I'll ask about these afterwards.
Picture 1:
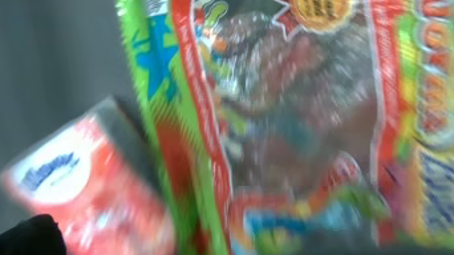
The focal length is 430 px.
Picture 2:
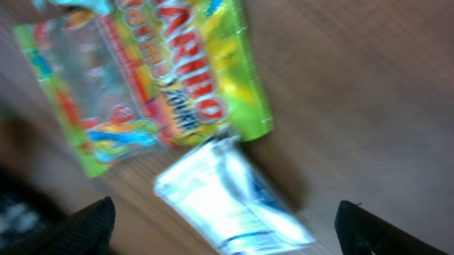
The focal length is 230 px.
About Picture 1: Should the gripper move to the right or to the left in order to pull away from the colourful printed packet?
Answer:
left
